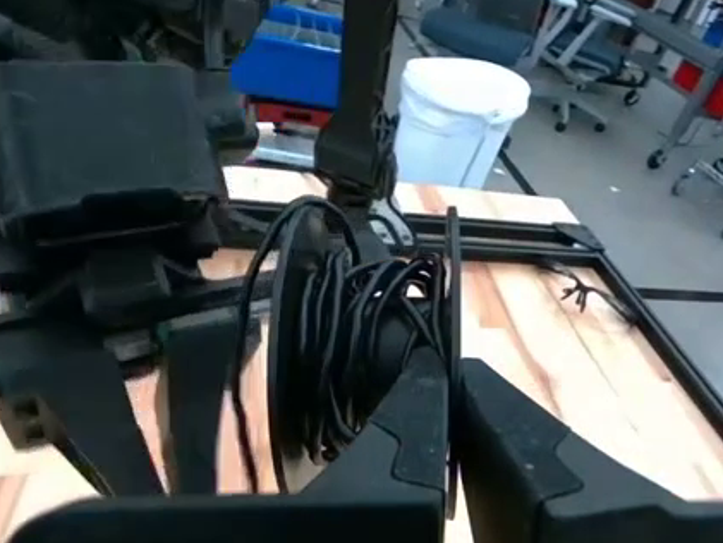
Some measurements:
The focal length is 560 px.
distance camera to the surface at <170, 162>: 0.136 m
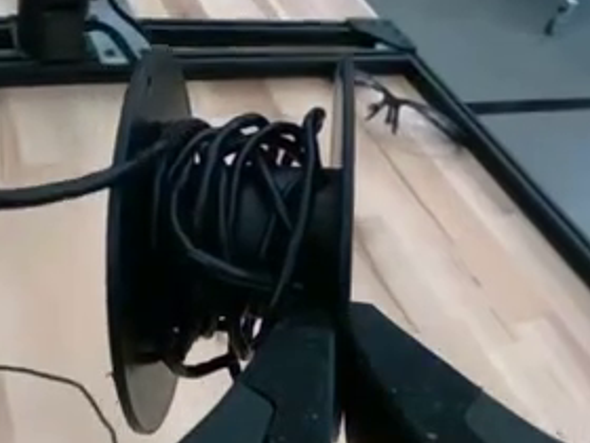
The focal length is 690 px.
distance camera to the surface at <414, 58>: 0.724 m
